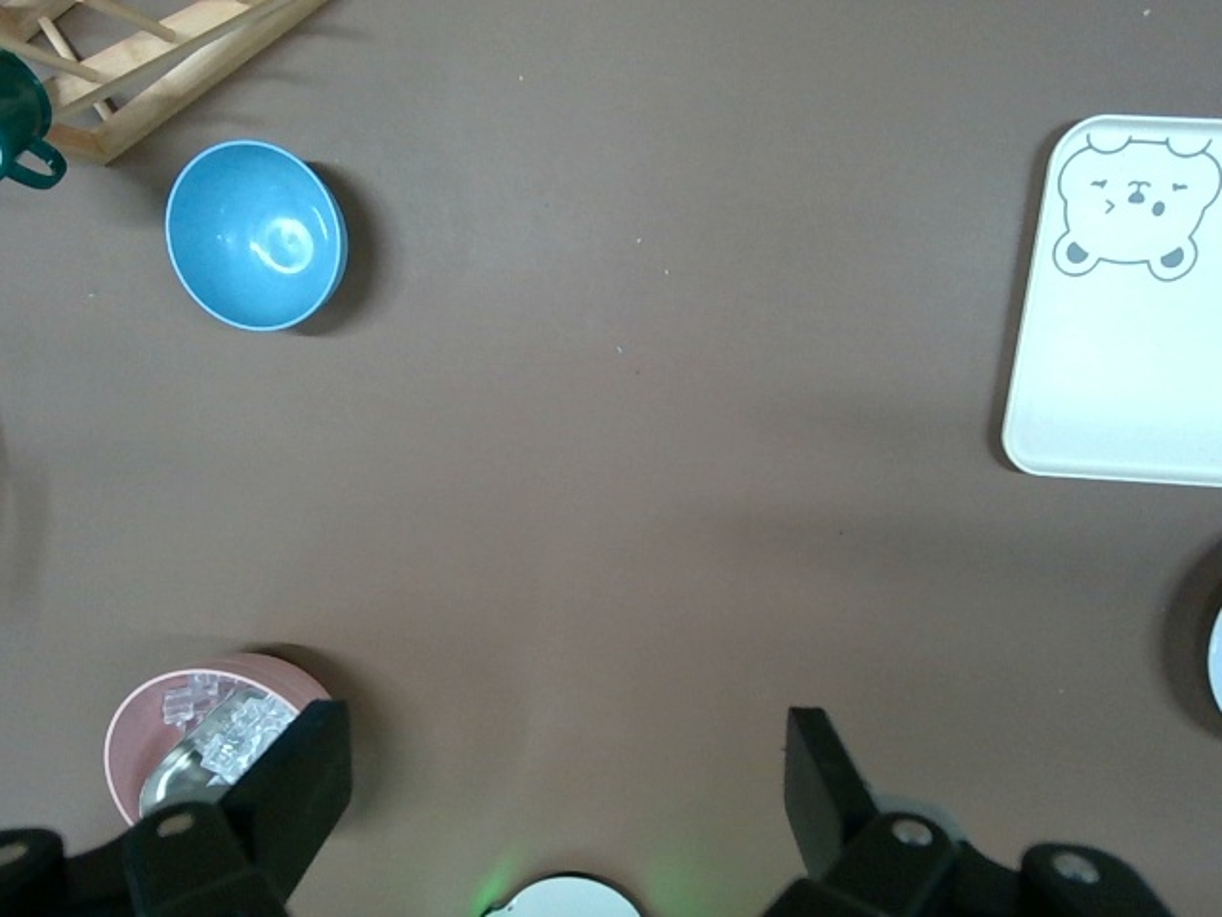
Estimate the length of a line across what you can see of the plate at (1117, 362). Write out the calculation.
Real size ≈ 27.3 cm
Opposite edges: (1112, 115), (1112, 478)
Apparent size = 478 - 115 = 363 px
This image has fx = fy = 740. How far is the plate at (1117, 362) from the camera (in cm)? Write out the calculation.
Depth = focal length × real size / apparent size = 740 × 27.3 / 363 = 55.7 cm
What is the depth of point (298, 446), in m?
0.630
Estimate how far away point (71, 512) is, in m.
0.657
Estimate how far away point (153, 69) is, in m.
0.528
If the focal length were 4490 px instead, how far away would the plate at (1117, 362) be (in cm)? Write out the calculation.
Depth = focal length × real size / apparent size = 4490 × 27.3 / 363 = 337.7 cm
